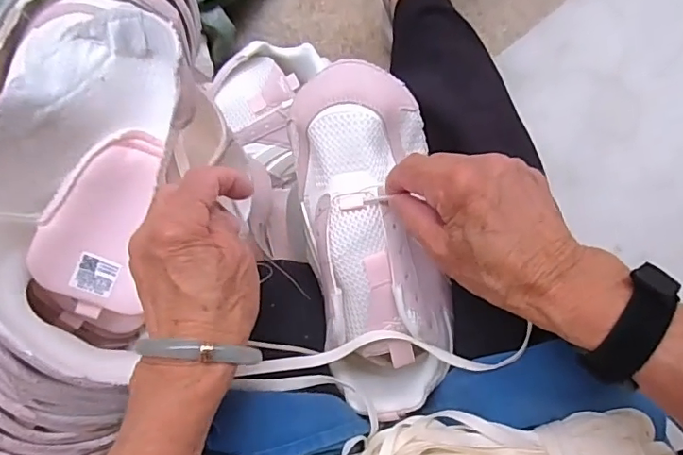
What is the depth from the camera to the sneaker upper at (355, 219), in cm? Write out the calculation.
Edge pixels: (345, 60), (402, 417)
Physical size across the line of sight ≈ 25.0 cm
Size in the image = √((402 − 345)² + (417 − 60)²) = 362 px
Focal length ≈ 530 px
Distance = focal length × physical size ÷ size in the image = 530 × 25.0 ÷ 362 = 36.6 cm
